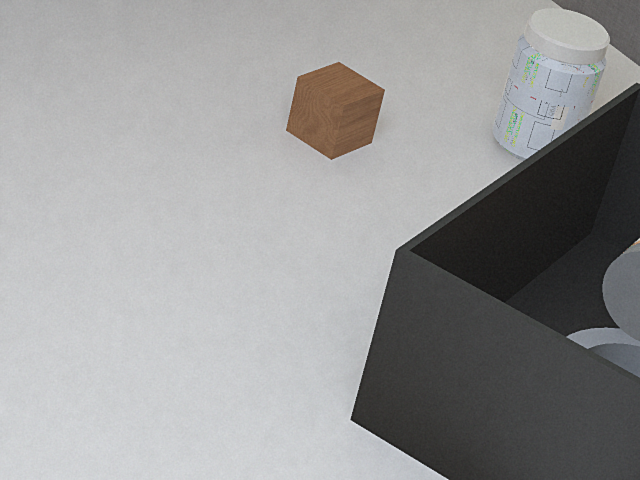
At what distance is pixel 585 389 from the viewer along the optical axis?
2.958ft

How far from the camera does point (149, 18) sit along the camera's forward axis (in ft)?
4.462

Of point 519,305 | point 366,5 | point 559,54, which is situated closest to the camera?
point 519,305

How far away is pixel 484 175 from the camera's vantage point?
1.262 m

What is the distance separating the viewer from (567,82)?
1.246 m

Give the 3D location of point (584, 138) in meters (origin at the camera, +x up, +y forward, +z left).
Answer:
(0.064, 1.106, -0.166)

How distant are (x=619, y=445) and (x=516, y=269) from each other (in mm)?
232

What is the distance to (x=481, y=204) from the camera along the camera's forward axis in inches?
39.48

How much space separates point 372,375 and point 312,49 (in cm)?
45.0

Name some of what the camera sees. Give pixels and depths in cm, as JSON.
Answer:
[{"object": "block", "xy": [335, 110], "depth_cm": 122.1}]

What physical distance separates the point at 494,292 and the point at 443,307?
0.561ft

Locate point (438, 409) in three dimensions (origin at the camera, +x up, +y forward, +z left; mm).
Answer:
(-93, 963, -65)

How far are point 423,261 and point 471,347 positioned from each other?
0.052 metres

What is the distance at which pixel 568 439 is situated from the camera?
92.0 cm

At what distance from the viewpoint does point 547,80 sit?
4.091 feet

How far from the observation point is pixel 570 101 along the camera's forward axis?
49.42 inches

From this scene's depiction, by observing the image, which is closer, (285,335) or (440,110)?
(285,335)

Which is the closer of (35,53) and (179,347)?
(179,347)
